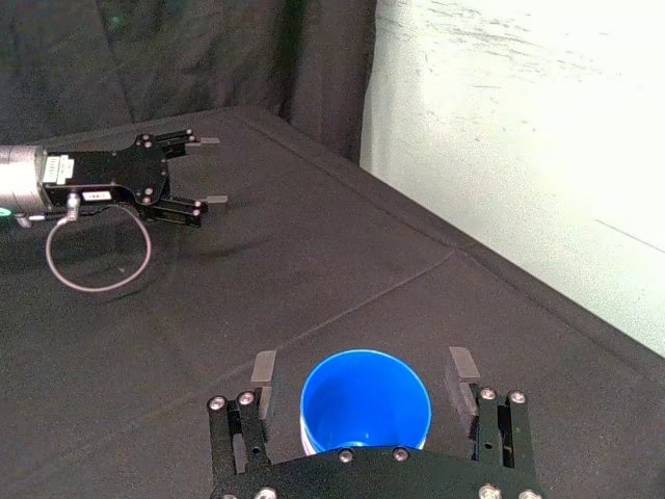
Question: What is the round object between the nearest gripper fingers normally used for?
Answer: It looks like a cup, which is normally used for holding drinks.

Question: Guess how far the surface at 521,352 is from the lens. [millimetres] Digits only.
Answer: 355

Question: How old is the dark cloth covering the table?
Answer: The photo doesn't show how old the cloth is, so I can't tell.

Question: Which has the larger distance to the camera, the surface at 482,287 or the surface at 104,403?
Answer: surface at 482,287

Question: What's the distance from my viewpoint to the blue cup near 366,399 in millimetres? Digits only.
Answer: 253

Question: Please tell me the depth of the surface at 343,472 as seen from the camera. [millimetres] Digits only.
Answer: 118

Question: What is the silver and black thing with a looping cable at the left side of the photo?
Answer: A robot arm's gripper

